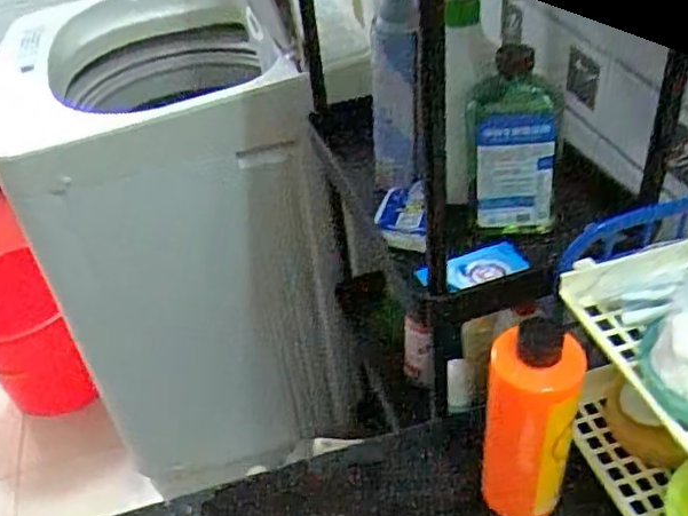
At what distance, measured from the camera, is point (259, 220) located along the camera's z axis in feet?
3.120

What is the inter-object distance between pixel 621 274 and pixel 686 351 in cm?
7.4

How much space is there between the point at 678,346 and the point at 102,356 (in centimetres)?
96.9

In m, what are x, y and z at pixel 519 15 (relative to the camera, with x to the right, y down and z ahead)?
(0.173, -0.239, 0.679)

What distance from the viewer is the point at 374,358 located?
0.970 metres

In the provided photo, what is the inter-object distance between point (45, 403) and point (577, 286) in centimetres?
140.2

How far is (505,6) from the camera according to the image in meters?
0.662

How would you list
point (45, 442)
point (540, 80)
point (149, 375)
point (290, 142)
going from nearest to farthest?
point (540, 80) → point (290, 142) → point (149, 375) → point (45, 442)

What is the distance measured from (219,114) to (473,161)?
319 millimetres

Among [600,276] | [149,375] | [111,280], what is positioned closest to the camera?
[600,276]

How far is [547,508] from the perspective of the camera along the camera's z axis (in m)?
0.519

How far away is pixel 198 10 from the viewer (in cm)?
96.7

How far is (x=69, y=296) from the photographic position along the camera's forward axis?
107.2 cm

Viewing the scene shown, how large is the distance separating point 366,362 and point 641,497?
0.516 m

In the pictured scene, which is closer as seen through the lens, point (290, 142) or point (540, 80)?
point (540, 80)

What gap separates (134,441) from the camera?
1.253 m

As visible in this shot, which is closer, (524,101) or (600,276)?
(600,276)

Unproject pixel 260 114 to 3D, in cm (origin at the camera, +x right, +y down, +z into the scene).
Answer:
(-9.3, -15.9, 76.3)

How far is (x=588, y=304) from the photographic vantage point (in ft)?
1.562

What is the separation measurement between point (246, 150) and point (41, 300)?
102.8 centimetres

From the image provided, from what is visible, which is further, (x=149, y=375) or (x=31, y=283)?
(x=31, y=283)

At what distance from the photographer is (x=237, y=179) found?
88.8 cm

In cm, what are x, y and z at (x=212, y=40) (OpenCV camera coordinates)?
(-19.5, -32.2, 101.9)
